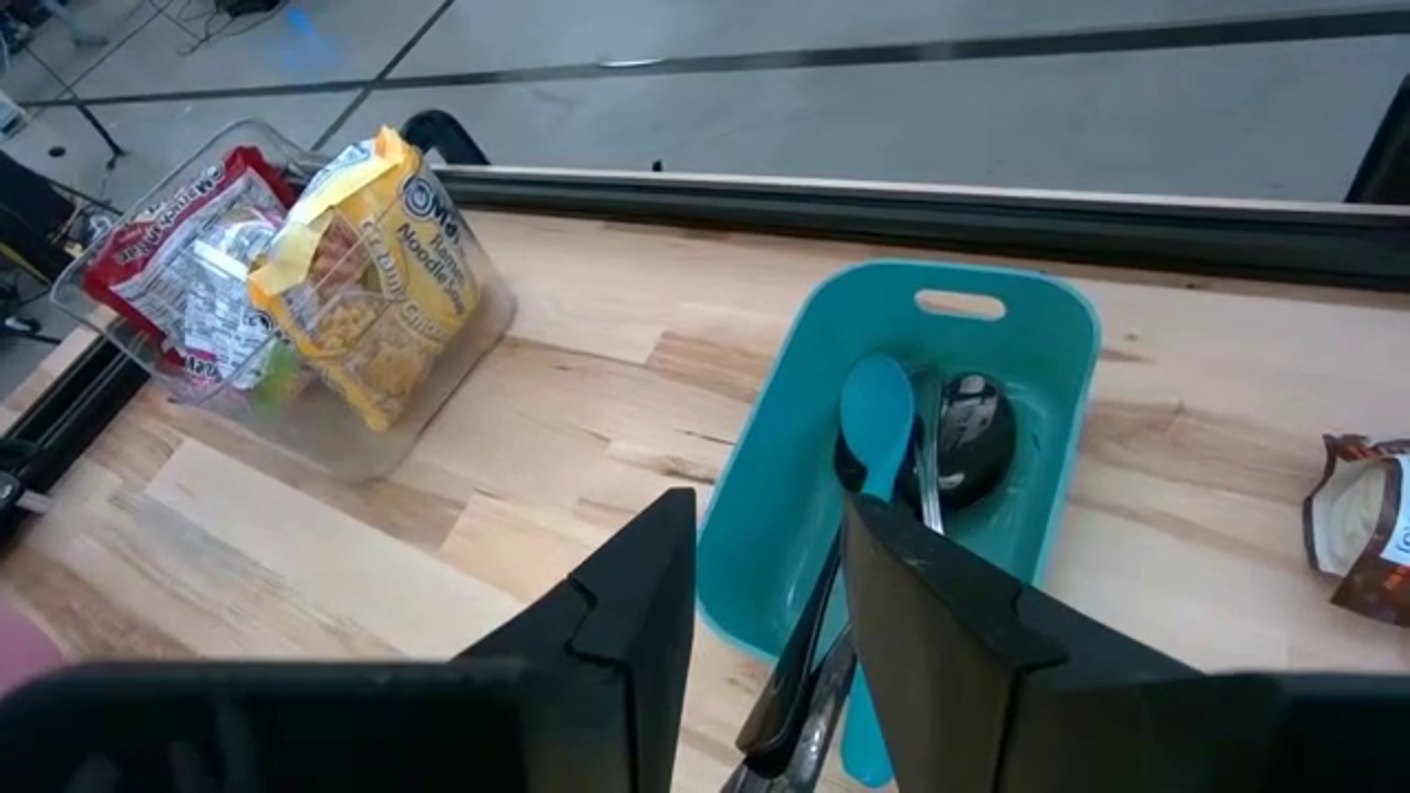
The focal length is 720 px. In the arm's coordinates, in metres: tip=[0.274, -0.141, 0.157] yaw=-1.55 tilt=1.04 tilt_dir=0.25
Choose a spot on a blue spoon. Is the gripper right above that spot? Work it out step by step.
Blue spoon: at (877, 397)
Spot straight below the gripper: (925, 743)
Gap right in the image ≈ 0.007 m (measured in the arm's xy plane; from this camera angle, the point appears left of the landing spot)
Gap up in the image ≈ 0.124 m
Image right, in the arm's axes = (cos(yaw), sin(yaw)) = (cos(-1.55), sin(-1.55)) = (0.021, -1.000)
Image up, in the arm's axes = (-sin(yaw), cos(yaw)) = (1.000, 0.021)
Move = gap right × image right + gap up × image up = 0.007 × (0.021, -1.000) + 0.124 × (1.000, 0.021) = (0.124, -0.004) m
New position = tip + move = (0.274, -0.141) + (0.124, -0.004) = (0.398, -0.145) m
Length of the move = √(0.124² + (-0.004)²) = 0.124 m
Lined up (within 0.02 m)? 0.124 ≥ 0.02, so no
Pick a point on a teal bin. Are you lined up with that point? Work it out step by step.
Teal bin: at (893, 307)
Spot straight below the gripper: (925, 743)
Gap right in the image ≈ 0.020 m (measured in the arm's xy plane; from this camera angle, the point appears left of the landing spot)
Gap up in the image ≈ 0.153 m
Image right, in the arm's axes = (cos(yaw), sin(yaw)) = (cos(-1.55), sin(-1.55)) = (0.021, -1.000)
Image up, in the arm's axes = (-sin(yaw), cos(yaw)) = (1.000, 0.021)
Move = gap right × image right + gap up × image up = 0.020 × (0.021, -1.000) + 0.153 × (1.000, 0.021) = (0.153, -0.017) m
New position = tip + move = (0.274, -0.141) + (0.153, -0.017) = (0.427, -0.158) m
Length of the move = √(0.153² + (-0.017)²) = 0.154 m
Lined up (within 0.02 m)? 0.154 ≥ 0.02, so no
